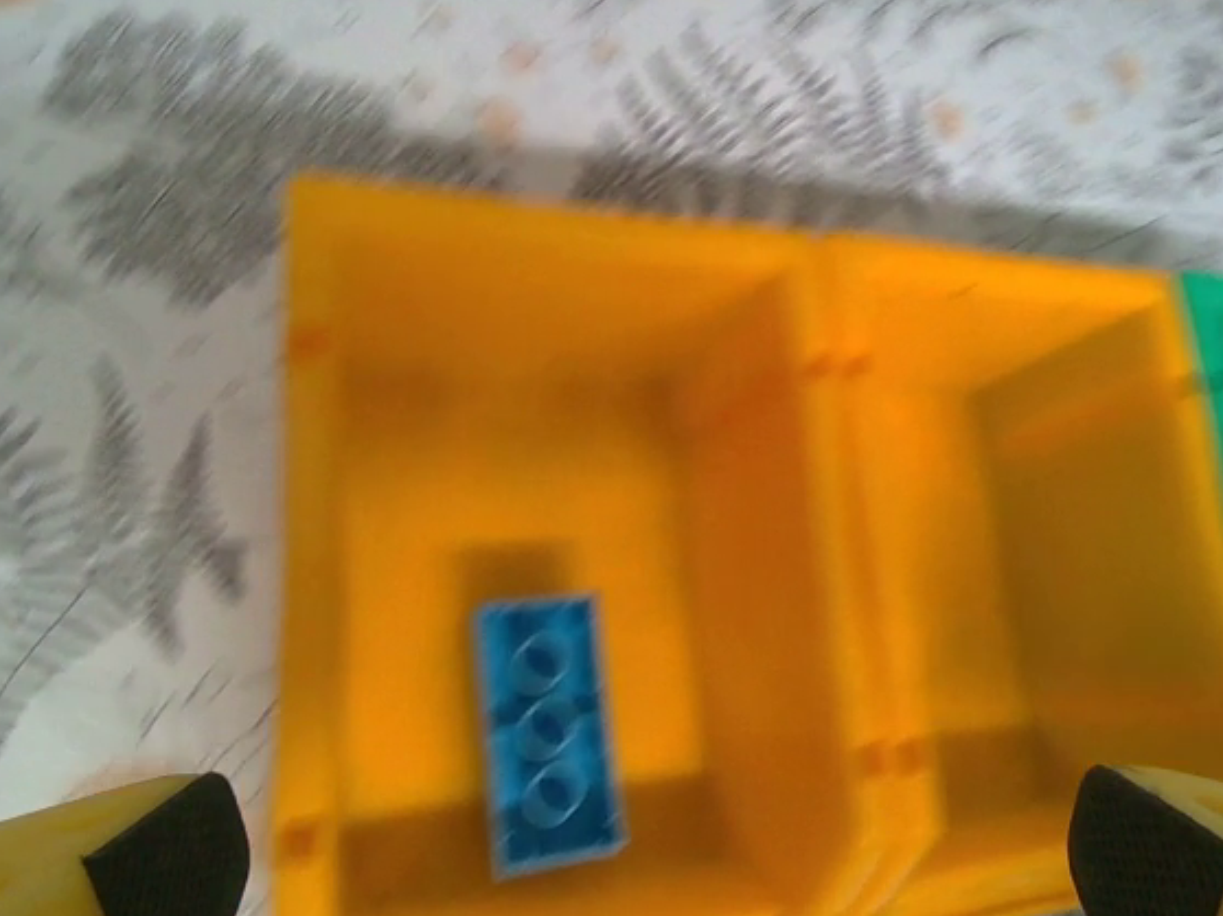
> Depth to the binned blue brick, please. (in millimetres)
214 millimetres
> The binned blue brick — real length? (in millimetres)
65 millimetres
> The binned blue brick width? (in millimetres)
30 millimetres
